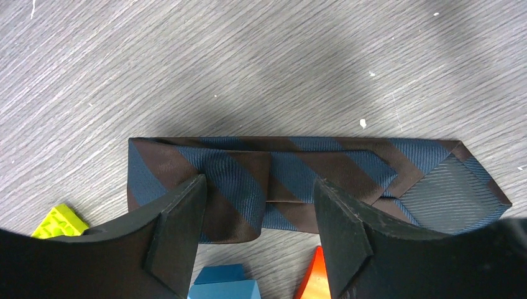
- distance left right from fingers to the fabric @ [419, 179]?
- Approximately 9.8 cm to the right.
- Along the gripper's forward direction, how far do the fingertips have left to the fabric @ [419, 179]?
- 0.8 cm forward.
